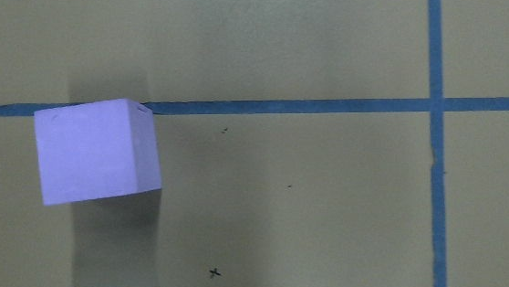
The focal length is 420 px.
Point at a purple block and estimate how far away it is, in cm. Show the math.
Location: (98, 151)
Edge pixels: (38, 158), (155, 142)
Apparent size = √((155 - 38)² + (158 - 142)²) = 118 px
Physical size ≈ 7.8 cm
Depth = focal length × physical size / apparent size = 420 × 7.8 / 118 = 27.8 cm
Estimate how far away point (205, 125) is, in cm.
32.0
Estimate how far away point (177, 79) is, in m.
0.322
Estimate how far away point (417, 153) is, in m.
0.315
